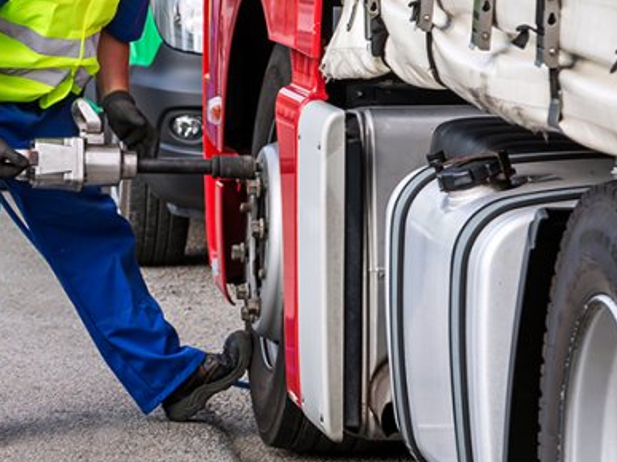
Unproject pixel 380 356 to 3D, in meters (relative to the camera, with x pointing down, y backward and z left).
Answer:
(0.27, -5.59, -0.16)

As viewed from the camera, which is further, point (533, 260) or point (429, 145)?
point (429, 145)

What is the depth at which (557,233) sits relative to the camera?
420 cm

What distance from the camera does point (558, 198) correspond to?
4.46 meters

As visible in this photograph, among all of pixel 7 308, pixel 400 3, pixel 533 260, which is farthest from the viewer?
pixel 7 308

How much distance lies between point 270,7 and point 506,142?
5.48 ft

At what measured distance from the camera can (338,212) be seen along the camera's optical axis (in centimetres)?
553

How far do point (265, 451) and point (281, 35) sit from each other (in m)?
1.25

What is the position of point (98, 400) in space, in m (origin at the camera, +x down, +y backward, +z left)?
(0.50, -7.59, 0.62)

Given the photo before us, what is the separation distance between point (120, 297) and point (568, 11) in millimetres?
3248

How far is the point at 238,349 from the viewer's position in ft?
23.1

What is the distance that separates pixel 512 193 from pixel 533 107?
0.35m

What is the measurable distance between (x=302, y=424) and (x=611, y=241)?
298 cm

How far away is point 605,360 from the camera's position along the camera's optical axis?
3.93 m

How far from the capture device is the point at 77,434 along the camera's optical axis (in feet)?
23.3

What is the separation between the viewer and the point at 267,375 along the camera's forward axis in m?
6.76

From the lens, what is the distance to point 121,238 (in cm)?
707

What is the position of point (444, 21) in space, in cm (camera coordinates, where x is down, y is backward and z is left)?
(-40, -488, -26)

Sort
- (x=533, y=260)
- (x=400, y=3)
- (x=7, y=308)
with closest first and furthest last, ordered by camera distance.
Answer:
1. (x=533, y=260)
2. (x=400, y=3)
3. (x=7, y=308)

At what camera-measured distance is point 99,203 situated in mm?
7015

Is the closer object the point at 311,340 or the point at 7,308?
the point at 311,340

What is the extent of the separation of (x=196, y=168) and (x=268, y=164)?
415mm

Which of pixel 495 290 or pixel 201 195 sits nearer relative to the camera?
pixel 495 290
